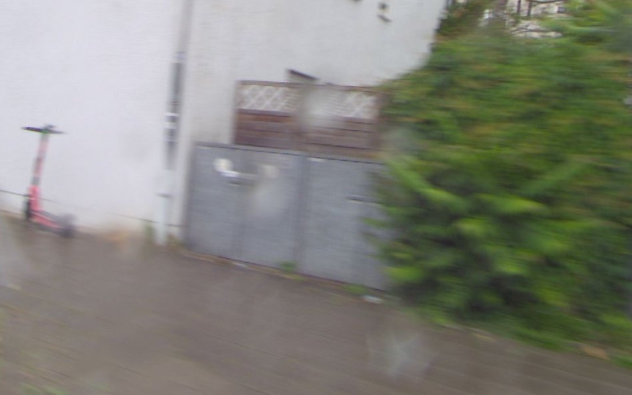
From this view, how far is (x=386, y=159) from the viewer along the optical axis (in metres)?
6.61

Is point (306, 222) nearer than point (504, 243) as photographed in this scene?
No

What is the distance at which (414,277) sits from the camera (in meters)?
5.66

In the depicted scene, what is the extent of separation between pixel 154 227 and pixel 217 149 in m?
1.15

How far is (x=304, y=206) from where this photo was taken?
22.5 feet

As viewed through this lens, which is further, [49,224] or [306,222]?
[49,224]

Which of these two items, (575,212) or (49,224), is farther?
(49,224)

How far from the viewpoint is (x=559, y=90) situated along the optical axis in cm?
560

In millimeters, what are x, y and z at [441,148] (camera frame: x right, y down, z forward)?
(1066, -417, 5976)

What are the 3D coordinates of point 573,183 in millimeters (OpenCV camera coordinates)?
(2033, -121, 5678)

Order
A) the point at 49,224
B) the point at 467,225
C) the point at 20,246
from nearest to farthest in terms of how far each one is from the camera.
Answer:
the point at 467,225 < the point at 20,246 < the point at 49,224

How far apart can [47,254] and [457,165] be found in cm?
517

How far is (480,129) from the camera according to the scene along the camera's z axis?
19.3 ft

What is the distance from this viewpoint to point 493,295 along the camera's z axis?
5.74 m

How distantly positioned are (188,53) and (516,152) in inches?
145

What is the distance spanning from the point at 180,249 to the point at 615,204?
4.31m

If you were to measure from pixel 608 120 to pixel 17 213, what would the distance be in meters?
7.04

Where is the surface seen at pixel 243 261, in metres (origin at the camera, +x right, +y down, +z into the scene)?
(-0.78, 0.66, 7.13)

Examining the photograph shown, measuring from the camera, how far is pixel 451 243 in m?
5.91

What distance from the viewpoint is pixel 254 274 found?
676 cm

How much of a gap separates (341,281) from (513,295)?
5.37ft

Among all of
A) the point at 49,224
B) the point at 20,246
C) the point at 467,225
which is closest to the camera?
the point at 467,225

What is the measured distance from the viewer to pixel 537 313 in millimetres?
5906
